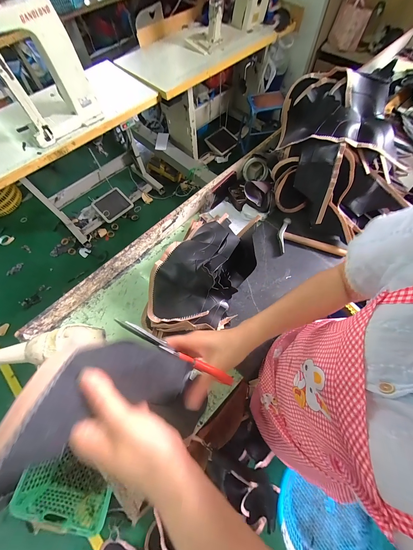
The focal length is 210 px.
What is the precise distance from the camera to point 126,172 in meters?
1.76

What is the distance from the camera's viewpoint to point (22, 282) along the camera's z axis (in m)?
1.56

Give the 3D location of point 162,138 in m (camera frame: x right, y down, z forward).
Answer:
(-0.345, -1.069, 1.661)

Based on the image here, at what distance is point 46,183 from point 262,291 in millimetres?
2310

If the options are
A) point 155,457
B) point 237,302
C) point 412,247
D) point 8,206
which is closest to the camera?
point 155,457

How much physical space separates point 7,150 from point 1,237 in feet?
3.11

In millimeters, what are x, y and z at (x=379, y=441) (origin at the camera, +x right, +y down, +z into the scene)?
(152, 146, 187)

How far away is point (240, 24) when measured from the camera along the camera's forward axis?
4.176ft

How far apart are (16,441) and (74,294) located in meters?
0.57

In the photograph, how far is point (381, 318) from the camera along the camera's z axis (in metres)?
0.22

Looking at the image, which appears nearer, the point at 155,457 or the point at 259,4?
the point at 155,457

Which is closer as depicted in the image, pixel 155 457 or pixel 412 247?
pixel 155 457

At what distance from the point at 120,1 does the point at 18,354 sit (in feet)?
8.84

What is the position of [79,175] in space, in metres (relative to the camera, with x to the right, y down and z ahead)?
(-1.223, -0.958, 2.051)

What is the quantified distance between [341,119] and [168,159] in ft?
4.45

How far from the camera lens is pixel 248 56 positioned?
1.48 meters

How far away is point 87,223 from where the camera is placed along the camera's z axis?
170.8 centimetres

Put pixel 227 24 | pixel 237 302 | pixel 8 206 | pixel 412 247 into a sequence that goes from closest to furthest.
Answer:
pixel 412 247, pixel 237 302, pixel 227 24, pixel 8 206

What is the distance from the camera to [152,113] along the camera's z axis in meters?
2.04

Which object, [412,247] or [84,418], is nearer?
[84,418]

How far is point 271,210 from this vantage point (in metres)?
0.84

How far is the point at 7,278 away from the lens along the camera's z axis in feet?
5.15

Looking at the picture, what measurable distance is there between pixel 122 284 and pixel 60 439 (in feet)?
1.95
